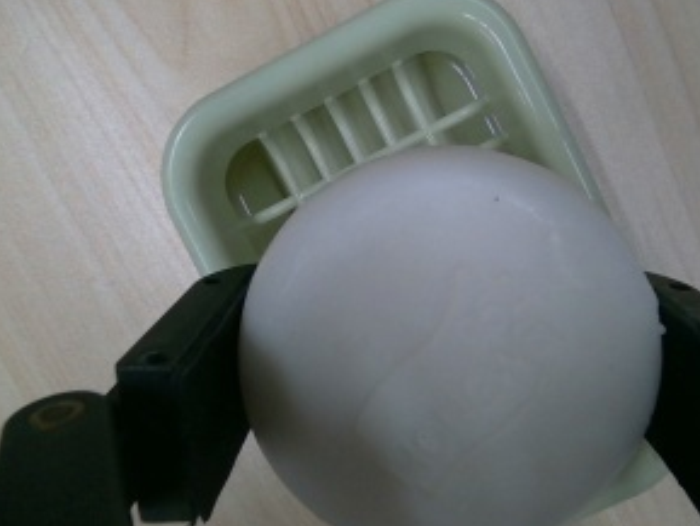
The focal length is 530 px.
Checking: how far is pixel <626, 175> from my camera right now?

The range from the camera to pixel <626, 175> is 13.8 cm.

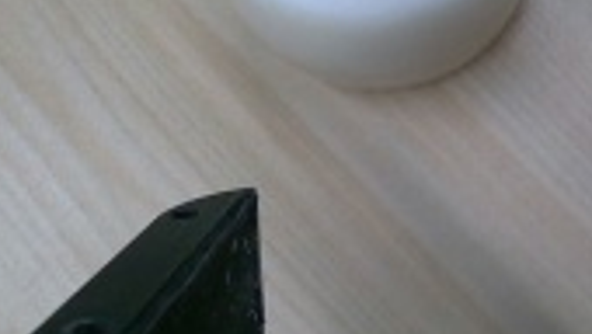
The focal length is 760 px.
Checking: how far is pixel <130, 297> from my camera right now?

The range from the camera to pixel <130, 297> is 7.5 cm.

